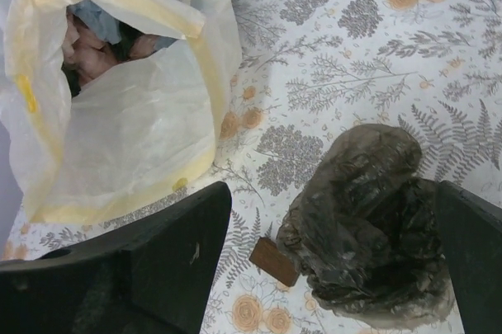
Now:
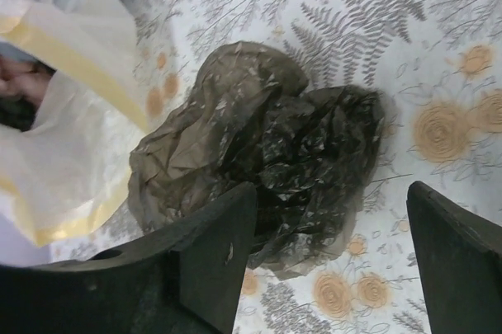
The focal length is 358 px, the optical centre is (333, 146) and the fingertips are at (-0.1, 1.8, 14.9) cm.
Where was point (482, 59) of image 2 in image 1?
out of view
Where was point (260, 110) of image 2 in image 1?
[403, 188]
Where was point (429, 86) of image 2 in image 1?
out of view
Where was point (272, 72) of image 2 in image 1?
[413, 158]
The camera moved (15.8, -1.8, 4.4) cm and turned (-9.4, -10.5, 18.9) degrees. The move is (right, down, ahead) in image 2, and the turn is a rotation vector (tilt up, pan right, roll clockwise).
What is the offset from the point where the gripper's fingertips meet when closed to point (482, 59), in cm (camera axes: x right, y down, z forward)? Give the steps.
Same point in image 1: out of view, so can't triangulate
Estimated depth ≈ 24.5 cm
Right of the camera = (x − centre x) × depth / focal length = (482 − 333) × 24.5 / 358 = 10.2 cm
Down from the camera = (y − centre y) × depth / focal length = (59 − 146) × 24.5 / 358 = -6.0 cm
From the fingertips = (right, down, depth) − fingertips = (10.2, -6.0, 24.5) − (-0.1, 1.8, 14.9) = (10.3, -7.8, 9.6) cm
Is that point where the fingertips would close? no
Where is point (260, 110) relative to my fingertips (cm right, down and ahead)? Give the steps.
Same point in image 1: (403, 188)
Lens distortion: small
With the camera's turn undone = (403, 188) rotated by (9.4, 10.5, -18.9) degrees = (474, 93)
Parallax in x = 474 − 260 = 214 px
Pixels from centre = 474 − 333 = 141 px
Depth = (focal length × move right − pixels from centre × move ahead) / parallax = (358 × 15.8 − 141 × 4.4) / 214 = (5656.4 − 620.4) / 214 = 5036 / 214 = 23.5 cm
Right of the camera = (x − centre x) × depth / focal length = (260 − 333) × 23.5 / 358 = -4.8 cm
Down from the camera = (y − centre y) × depth / focal length = (110 − 146) × 23.5 / 358 = -2.4 cm
From the fingertips = (right, down, depth) − fingertips = (-4.8, -2.4, 23.5) − (-0.1, 1.8, 14.9) = (-4.7, -4.2, 8.6) cm
Is that point where the fingertips would close? no
